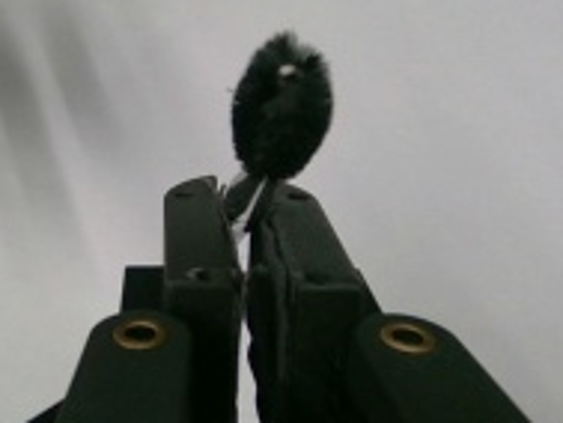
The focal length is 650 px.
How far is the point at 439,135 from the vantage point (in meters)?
0.29

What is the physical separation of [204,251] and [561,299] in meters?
0.20

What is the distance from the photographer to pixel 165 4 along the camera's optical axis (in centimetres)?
35.3

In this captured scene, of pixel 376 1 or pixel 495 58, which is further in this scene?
pixel 376 1

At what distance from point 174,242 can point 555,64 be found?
0.27m

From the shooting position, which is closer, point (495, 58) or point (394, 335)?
point (394, 335)

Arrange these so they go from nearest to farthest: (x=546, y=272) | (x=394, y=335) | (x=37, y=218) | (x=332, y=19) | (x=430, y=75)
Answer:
(x=394, y=335) < (x=546, y=272) < (x=37, y=218) < (x=430, y=75) < (x=332, y=19)

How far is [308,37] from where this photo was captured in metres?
0.33

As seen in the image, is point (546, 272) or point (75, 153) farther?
point (75, 153)

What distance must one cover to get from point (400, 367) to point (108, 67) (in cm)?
29.8

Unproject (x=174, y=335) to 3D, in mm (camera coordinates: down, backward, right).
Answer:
(14, -72, -12)

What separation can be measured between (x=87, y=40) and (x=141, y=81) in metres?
0.05

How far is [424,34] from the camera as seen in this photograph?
324 millimetres

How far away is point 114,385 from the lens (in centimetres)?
6.3

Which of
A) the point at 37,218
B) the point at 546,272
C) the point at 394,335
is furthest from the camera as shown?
the point at 37,218

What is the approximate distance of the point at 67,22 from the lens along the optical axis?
1.161ft

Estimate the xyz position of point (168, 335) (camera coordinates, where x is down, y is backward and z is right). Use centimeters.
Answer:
(1.4, -7.2, -1.3)

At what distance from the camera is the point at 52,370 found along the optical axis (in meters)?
0.25

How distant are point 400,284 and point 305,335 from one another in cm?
18.8

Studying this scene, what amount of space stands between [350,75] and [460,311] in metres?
0.12

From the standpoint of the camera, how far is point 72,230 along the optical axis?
285 millimetres

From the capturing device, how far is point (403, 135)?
296 mm

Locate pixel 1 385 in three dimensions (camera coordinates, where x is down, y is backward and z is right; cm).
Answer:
(7.1, -25.2, -11.4)
